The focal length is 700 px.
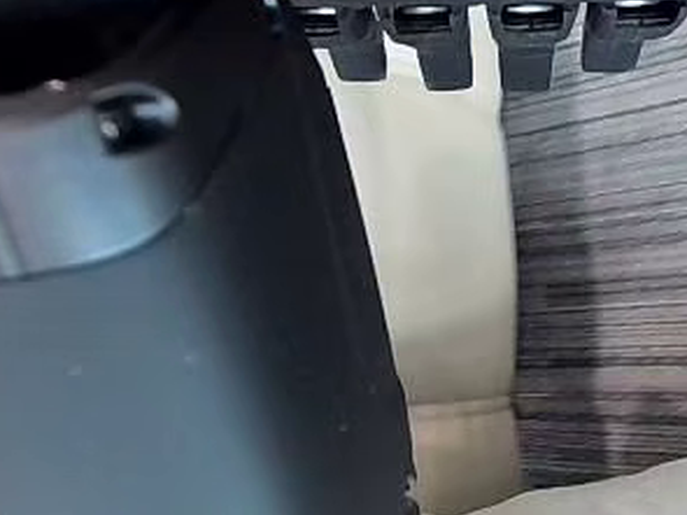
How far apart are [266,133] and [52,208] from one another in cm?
1.7

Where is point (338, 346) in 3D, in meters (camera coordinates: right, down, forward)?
(0.000, 0.008, 0.067)

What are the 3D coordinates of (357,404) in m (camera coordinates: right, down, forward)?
(0.002, 0.014, 0.071)

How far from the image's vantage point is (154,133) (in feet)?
0.152

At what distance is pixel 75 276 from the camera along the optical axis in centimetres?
4.8

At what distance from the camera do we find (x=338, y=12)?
94mm

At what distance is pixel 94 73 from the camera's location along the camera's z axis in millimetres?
45

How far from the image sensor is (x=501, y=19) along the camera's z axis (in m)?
0.098

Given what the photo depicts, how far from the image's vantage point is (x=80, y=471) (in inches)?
2.24

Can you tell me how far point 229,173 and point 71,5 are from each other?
0.053 ft

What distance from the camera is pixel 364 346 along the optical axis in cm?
7.4

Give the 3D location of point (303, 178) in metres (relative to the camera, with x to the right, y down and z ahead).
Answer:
(-0.003, -0.007, 0.062)

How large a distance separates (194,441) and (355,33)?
0.234 ft

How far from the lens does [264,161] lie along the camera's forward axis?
5.5 centimetres

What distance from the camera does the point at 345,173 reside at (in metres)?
0.075

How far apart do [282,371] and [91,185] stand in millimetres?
21

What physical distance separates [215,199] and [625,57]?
0.305 ft
